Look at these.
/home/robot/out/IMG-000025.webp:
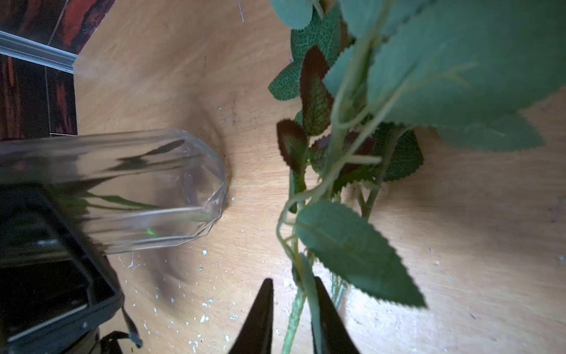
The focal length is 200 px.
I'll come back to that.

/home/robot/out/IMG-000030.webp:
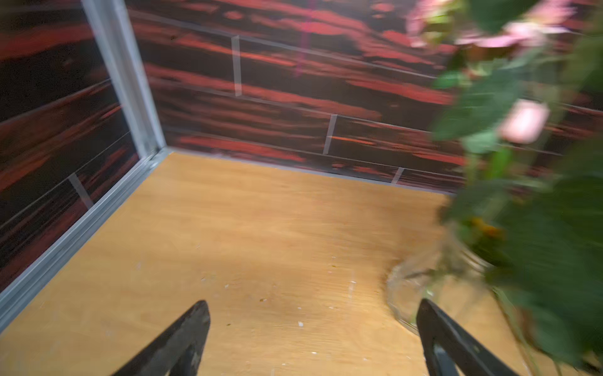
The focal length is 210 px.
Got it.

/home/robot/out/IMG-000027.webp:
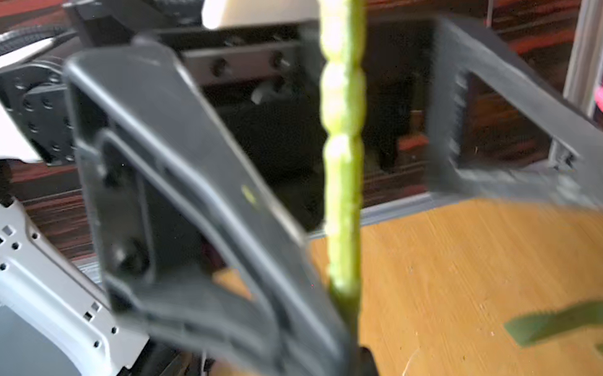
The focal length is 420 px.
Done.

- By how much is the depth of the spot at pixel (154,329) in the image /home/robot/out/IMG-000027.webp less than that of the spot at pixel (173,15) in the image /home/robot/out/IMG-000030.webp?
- 276 millimetres.
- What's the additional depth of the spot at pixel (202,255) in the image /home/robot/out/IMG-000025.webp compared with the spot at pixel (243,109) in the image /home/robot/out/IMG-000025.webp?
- ~49 millimetres.
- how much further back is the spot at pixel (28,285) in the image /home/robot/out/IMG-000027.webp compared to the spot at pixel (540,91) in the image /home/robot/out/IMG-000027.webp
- ~274 millimetres.
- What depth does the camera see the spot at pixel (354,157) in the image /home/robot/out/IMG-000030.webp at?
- ~572 millimetres.
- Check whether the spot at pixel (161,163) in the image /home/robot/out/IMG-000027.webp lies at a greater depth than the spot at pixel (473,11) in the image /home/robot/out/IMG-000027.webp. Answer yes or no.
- No.
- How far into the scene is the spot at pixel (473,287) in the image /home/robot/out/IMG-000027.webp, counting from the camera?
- ~637 millimetres.
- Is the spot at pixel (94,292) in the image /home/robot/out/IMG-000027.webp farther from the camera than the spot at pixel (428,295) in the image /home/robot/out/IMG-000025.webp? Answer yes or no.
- Yes.
